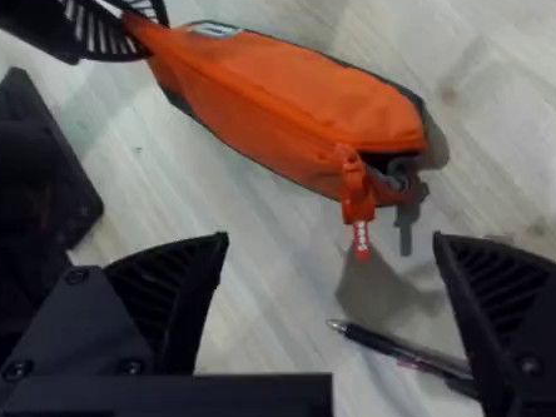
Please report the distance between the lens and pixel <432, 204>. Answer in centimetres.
29.6
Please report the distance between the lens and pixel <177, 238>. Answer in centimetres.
41.0
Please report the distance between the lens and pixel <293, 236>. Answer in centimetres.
35.1
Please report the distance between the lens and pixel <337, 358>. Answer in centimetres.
33.3
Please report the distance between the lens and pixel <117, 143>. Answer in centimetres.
44.8
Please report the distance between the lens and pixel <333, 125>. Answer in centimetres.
24.3
